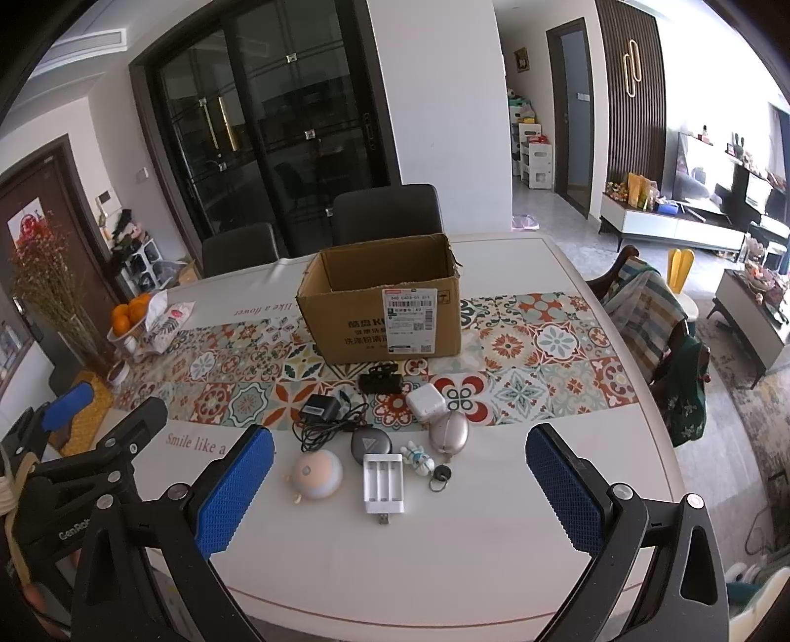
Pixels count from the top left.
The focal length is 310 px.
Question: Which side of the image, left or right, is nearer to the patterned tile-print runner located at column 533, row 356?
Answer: Right

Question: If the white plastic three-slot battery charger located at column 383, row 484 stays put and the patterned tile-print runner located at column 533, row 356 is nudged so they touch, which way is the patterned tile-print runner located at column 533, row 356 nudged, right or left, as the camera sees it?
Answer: Left

